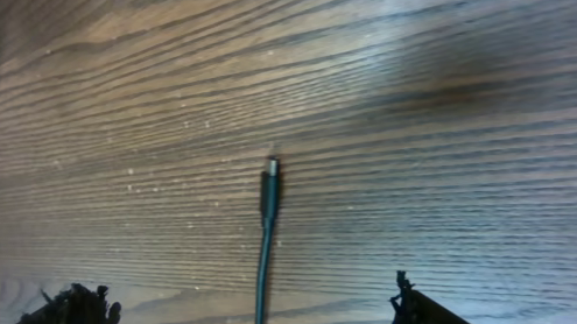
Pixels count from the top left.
For this image, determine the depth of the surface at x=67, y=125. Report lengths in cm. Answer: It's about 22.6cm away.
What's the distance to the surface at x=30, y=258 from the camera position? Report lengths in cm. Answer: Maybe 28.5cm.
Is the surface at x=188, y=86 at a shallower depth than the surface at x=465, y=42? True or false? Answer: False
What's the camera depth reading for the surface at x=78, y=171? Report lengths in cm. Answer: It's roughly 23.4cm from the lens.
The surface at x=91, y=171 or the surface at x=396, y=104, which one's closer? Answer: The surface at x=396, y=104 is nearer.
